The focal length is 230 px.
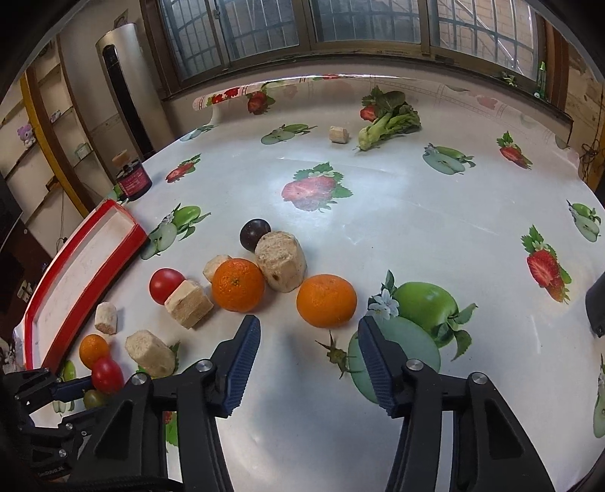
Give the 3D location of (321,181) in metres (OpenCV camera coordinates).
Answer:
(0.014, -0.088, 0.249)

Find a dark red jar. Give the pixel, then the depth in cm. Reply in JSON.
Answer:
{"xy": [132, 178], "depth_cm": 30.0}

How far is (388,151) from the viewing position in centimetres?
27.7

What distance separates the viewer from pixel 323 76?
31.1cm

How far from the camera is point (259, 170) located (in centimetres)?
28.7

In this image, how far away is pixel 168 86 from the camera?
128.3cm

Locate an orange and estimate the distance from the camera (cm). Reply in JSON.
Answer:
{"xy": [326, 300], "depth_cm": 12.9}

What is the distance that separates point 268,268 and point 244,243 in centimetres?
4.8

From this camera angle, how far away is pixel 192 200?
0.272 m

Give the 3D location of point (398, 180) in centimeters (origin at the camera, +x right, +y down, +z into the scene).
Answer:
(9.9, -8.8, 23.3)

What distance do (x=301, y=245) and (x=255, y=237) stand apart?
0.039 metres

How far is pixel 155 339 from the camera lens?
0.125 metres

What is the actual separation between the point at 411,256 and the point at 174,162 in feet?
1.506

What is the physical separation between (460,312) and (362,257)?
87mm

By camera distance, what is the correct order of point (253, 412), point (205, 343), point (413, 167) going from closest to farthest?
point (253, 412), point (205, 343), point (413, 167)

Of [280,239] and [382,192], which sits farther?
[382,192]

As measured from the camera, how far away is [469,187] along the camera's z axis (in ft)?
0.707

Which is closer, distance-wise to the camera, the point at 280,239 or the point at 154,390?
the point at 154,390

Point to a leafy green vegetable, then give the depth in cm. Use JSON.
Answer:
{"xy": [390, 117], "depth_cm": 29.7}

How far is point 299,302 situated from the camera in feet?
0.448
